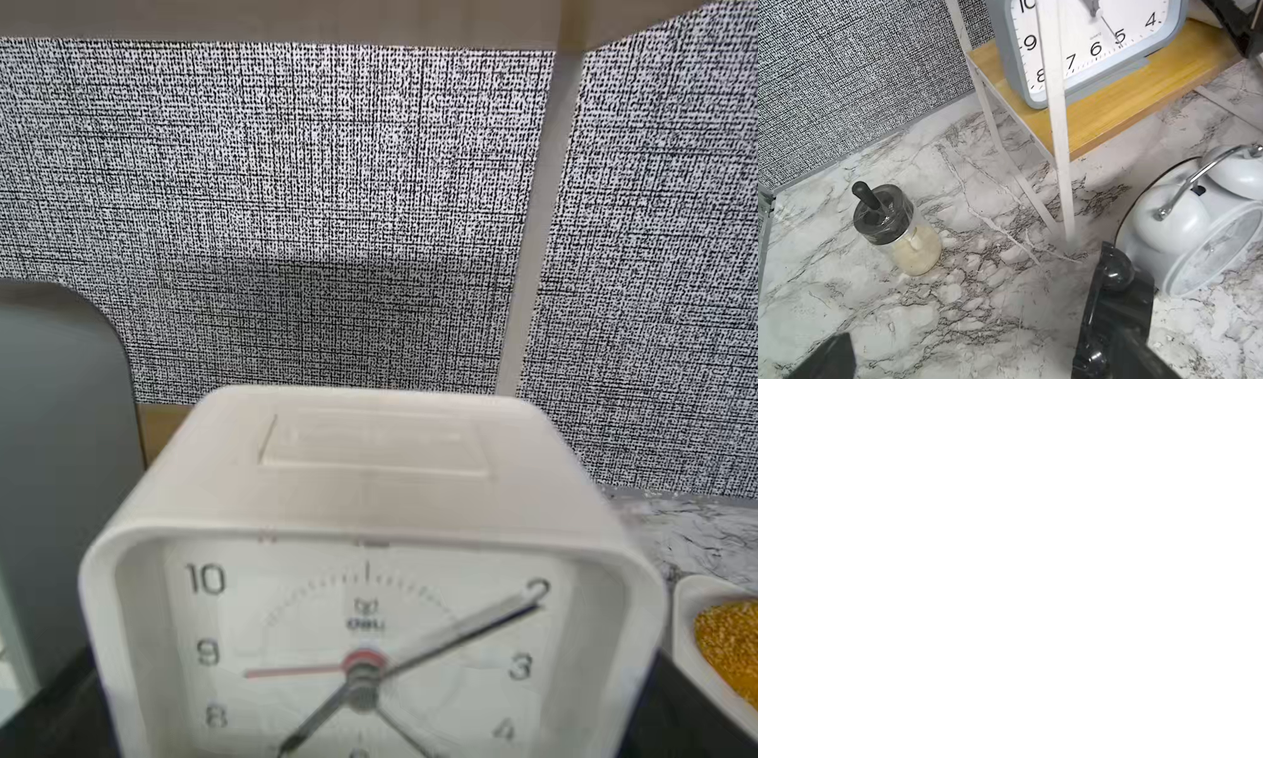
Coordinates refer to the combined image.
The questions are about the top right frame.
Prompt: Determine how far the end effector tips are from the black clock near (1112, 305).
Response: 150 mm

